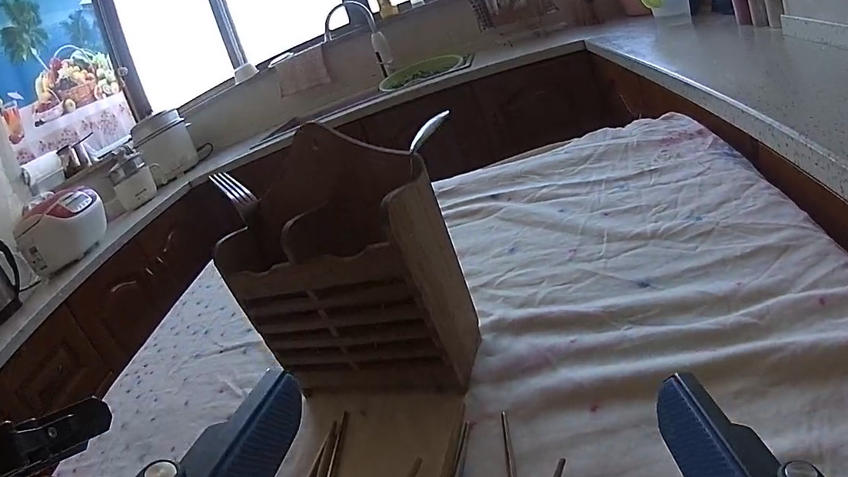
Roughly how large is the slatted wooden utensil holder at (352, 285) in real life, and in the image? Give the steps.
Real span: about 18.4 cm
Opposite edges: (293, 140), (382, 390)
Span in pixels = sqrt((382 - 293)^2 + (390 - 140)^2) = 265 px
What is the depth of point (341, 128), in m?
1.396
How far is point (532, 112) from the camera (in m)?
1.366
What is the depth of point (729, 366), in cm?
24.0
